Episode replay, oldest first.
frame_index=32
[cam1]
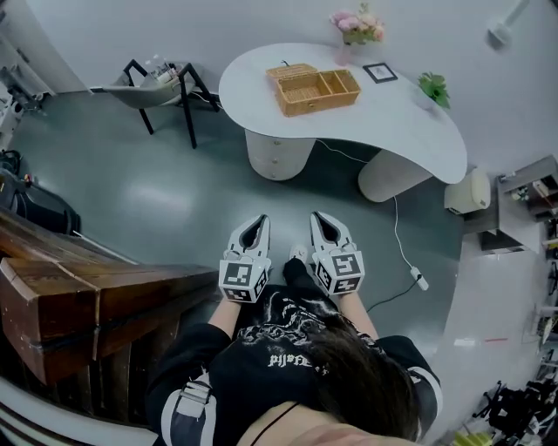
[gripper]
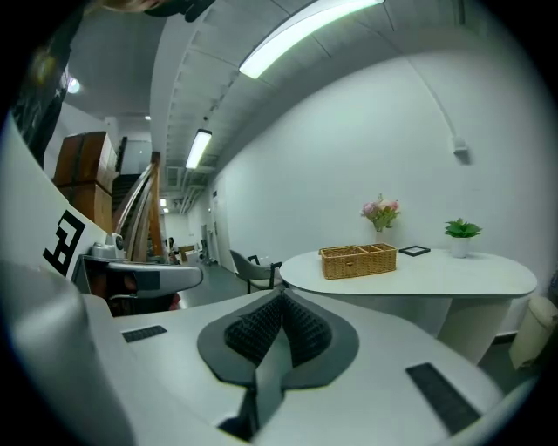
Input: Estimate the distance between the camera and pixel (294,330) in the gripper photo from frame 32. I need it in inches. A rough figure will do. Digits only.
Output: 3
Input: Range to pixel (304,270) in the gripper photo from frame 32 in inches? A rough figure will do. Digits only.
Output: 25
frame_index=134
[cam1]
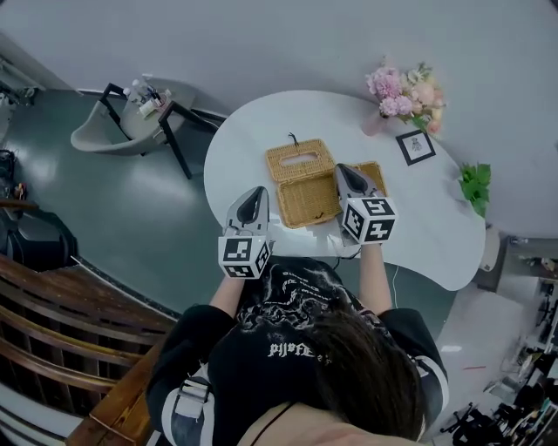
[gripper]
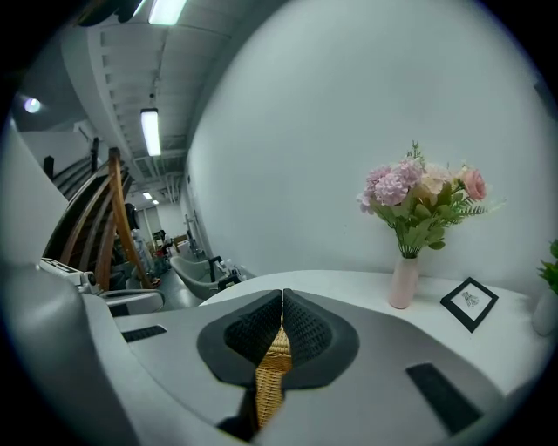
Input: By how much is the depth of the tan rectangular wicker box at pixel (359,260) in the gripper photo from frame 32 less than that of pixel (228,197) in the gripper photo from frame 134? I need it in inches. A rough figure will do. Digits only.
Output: 24
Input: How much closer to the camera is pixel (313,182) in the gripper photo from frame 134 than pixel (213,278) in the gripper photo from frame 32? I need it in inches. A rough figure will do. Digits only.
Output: 82
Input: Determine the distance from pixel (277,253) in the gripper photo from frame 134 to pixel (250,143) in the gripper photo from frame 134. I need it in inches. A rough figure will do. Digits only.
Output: 26
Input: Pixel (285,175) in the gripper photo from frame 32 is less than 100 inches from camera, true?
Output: yes
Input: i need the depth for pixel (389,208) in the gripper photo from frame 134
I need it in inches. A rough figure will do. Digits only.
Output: 8
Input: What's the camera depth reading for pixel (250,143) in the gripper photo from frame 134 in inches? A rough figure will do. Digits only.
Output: 27
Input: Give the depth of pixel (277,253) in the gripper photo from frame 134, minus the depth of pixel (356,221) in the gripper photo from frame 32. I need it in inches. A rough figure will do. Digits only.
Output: -5
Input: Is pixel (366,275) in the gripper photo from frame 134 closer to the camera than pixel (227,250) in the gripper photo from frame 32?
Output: yes
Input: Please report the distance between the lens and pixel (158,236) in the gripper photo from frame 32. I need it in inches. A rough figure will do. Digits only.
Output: 68
